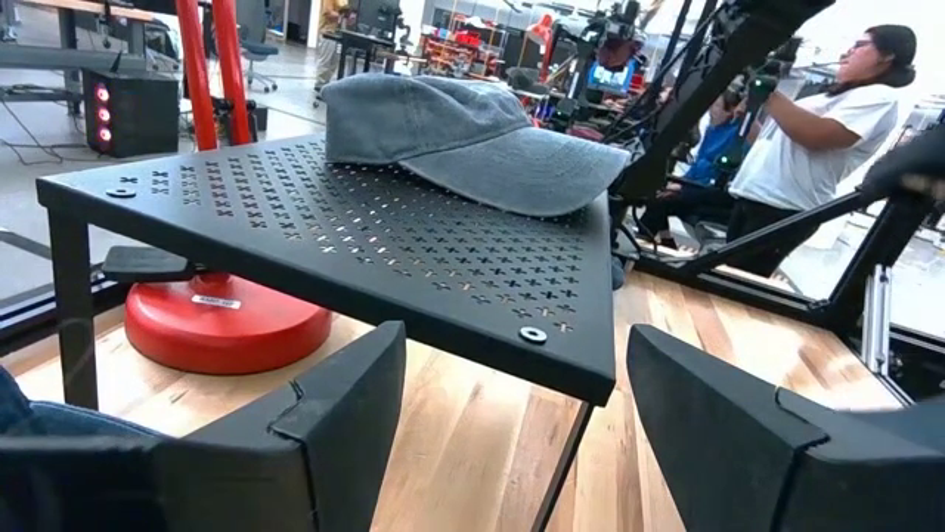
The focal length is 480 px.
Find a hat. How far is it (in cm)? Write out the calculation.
Location: (445, 126)
Endpoints: (324, 98), (615, 179)
Span in the image = sqrt((615 - 324)^2 + (179 - 98)^2) = 302 px
Physical span: about 19.7 cm
Depth = focal length * physical span / span in the image = 480 * 19.7 / 302 = 31.3 cm
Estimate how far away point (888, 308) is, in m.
0.626
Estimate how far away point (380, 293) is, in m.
0.163
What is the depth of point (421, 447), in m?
0.330
